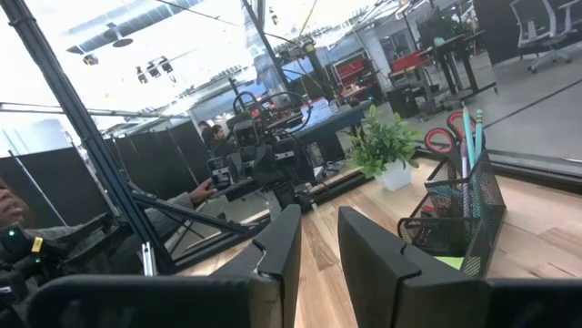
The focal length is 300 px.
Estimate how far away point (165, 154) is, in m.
3.64
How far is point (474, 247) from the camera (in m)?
0.33
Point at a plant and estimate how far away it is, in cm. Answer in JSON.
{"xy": [386, 145], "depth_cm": 61.1}
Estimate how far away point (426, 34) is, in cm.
390.1
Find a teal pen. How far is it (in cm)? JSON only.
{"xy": [471, 159], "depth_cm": 38.5}
